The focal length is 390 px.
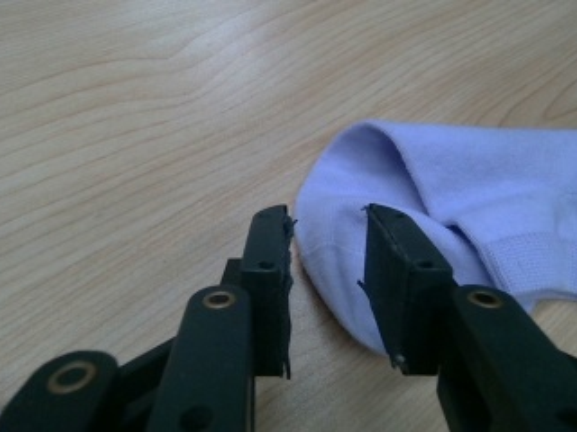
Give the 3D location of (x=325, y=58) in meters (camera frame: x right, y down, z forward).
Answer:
(0.017, -0.072, 0.178)

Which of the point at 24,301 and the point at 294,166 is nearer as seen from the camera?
the point at 24,301

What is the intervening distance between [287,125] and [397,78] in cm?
6.0

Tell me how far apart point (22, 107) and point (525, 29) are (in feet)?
0.788

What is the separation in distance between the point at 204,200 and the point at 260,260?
0.062 m

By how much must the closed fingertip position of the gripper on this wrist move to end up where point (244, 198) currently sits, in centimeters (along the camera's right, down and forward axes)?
(-2.4, -1.3, 2.1)

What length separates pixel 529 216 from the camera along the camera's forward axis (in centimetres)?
11.2

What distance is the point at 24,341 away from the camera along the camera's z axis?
105mm

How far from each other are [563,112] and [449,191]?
95mm

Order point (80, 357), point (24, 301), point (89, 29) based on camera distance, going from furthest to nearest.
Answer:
point (89, 29), point (24, 301), point (80, 357)

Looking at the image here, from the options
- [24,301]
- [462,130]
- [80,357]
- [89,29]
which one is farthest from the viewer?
[89,29]

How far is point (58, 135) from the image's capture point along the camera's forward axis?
14.2 cm

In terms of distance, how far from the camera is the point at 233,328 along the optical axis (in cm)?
6.3

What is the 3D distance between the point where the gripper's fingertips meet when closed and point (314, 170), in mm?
32

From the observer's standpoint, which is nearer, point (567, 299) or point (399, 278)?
point (399, 278)

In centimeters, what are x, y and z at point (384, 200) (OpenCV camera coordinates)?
(3.0, -0.5, 12.1)

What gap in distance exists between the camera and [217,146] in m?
0.146

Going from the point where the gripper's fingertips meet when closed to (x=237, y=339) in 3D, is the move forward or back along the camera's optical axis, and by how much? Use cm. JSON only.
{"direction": "back", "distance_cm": 5.3}

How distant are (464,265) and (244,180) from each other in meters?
0.076

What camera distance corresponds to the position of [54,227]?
12.3 centimetres

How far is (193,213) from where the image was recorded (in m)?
0.130

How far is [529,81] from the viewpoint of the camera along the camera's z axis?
18.2 centimetres

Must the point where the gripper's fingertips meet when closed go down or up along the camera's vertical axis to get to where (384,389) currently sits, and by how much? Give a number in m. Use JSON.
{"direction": "down", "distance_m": 0.040}

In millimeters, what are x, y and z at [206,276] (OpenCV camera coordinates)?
(-25, 18, 119)

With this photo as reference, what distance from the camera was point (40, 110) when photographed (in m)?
0.147
